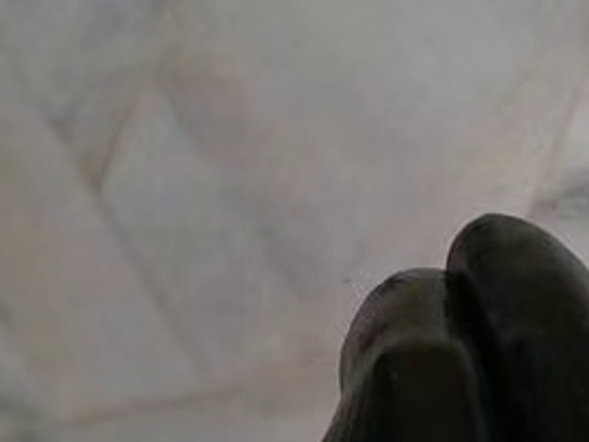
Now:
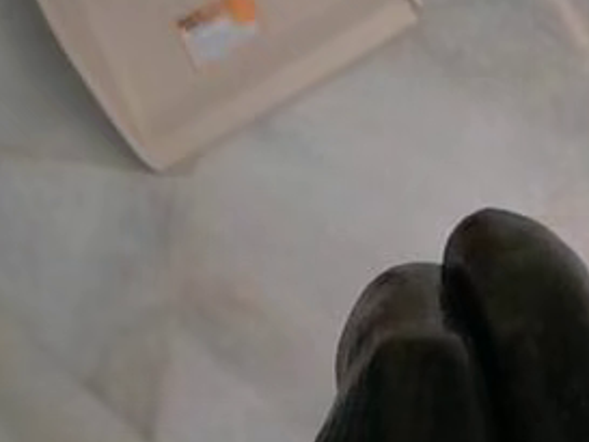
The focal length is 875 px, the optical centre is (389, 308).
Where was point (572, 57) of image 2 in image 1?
out of view
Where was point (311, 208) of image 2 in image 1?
[303, 2]
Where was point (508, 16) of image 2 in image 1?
out of view
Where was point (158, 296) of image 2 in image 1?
[139, 54]
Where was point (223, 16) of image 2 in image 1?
out of view
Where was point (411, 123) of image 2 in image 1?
out of view
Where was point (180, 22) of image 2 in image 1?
out of view
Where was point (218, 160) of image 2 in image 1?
out of view
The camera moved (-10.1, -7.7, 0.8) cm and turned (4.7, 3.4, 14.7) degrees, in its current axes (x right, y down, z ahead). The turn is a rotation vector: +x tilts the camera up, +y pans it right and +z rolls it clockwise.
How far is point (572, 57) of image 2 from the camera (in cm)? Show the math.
In image 1: out of view, so can't triangulate
Depth ≈ 69.1 cm
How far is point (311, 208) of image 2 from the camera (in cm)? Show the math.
In image 1: (303, 2)
Lens distortion: small
Without the rotation = (303, 2) rotated by (-4.7, -3.4, -14.7) degrees = (188, 115)
Parallax in x = 188 - 311 = -123 px
Pixels from centre = 188 - 389 = -201 px
Depth = (focal length × move right - pixels from centre × move ahead) / parallax = (875 × (-10.1) - (-201) × 0.8) / (-123) = (-8837.5 - (-160.8)) / (-123) = -8676.7 / (-123) = 70.5 cm
